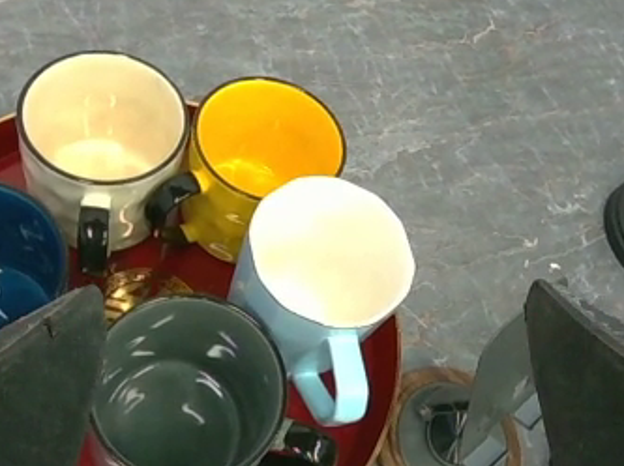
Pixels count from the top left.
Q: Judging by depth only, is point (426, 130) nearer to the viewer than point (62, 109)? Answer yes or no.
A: no
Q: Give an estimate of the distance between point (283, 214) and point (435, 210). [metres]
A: 0.202 metres
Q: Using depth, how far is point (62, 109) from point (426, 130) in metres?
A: Looks like 0.279 metres.
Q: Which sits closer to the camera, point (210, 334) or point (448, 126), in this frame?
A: It looks like point (210, 334) is nearer.
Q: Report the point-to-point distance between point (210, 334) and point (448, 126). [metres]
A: It's about 0.291 metres.
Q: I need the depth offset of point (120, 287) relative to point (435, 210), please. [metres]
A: My estimate is -0.097 metres.
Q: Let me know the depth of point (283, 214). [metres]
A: About 0.360 metres from the camera.
